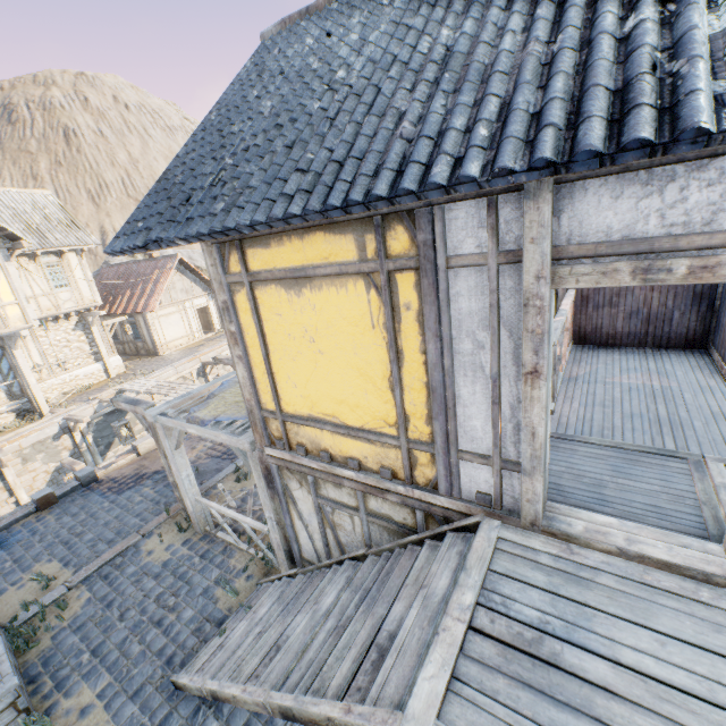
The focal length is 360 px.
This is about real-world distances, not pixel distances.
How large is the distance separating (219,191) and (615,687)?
4824 mm

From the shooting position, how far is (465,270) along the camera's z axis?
2.79 meters

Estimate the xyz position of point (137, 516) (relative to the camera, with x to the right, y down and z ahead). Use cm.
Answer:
(-548, 374, 884)

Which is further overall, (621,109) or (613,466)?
(613,466)

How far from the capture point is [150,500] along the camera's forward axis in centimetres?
936

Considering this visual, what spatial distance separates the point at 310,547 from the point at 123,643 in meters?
3.63

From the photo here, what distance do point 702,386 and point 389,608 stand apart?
5.39m

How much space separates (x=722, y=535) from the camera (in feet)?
9.79

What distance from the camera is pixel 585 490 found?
370cm

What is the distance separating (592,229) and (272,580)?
6.65 m

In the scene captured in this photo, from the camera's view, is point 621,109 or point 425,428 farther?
point 425,428

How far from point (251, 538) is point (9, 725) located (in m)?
3.85

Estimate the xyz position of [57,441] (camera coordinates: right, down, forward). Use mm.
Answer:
(-12922, 3332, 15344)

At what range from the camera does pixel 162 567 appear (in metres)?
7.26

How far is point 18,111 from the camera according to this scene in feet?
232

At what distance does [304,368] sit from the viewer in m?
4.15

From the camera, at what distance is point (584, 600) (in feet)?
8.45

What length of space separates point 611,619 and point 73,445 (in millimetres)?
19767

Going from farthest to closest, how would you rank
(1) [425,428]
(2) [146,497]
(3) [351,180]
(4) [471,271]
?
(2) [146,497] → (1) [425,428] → (4) [471,271] → (3) [351,180]

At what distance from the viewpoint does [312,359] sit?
4.03 metres

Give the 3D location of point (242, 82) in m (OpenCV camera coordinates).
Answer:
(-1.74, -4.05, 5.24)

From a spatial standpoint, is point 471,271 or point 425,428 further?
point 425,428

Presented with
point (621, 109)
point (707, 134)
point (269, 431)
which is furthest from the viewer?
point (269, 431)
